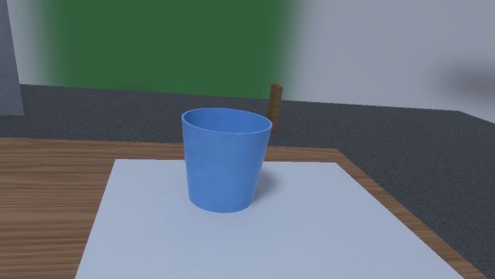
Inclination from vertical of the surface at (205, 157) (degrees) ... 7 degrees
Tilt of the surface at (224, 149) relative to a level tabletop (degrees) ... 84 degrees
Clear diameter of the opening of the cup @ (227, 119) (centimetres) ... 9.0 centimetres
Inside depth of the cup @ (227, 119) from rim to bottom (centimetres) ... 8.7 centimetres
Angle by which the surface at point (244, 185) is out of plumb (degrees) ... 7 degrees
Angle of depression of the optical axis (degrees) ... 18 degrees
